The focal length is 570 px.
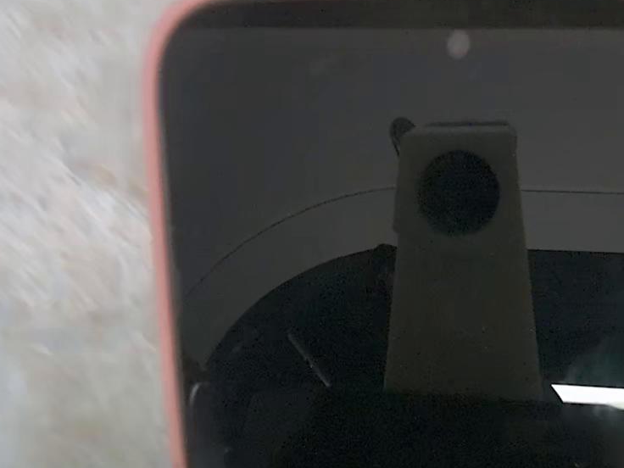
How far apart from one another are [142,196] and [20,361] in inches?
1.39

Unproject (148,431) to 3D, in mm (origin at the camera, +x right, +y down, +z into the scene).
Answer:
(-27, 32, 102)

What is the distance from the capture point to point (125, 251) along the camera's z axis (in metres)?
0.100

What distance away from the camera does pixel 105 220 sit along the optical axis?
3.94 inches

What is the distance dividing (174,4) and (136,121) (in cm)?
1.7

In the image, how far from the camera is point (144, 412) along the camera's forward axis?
101 mm

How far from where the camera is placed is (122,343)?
10.1 cm

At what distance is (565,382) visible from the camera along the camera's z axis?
79 mm

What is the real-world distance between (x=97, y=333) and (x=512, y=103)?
2.96 inches

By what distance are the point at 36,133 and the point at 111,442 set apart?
4.9 centimetres

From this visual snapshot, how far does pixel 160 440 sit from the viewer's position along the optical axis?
0.332 ft

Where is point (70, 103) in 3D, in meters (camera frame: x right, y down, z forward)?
(-0.036, -0.018, 0.100)

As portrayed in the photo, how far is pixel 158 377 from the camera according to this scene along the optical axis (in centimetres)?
10.0

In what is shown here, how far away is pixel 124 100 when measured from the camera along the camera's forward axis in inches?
3.84

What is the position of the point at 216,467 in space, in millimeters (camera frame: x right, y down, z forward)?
(-15, 35, 93)

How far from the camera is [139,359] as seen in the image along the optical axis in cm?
10.1
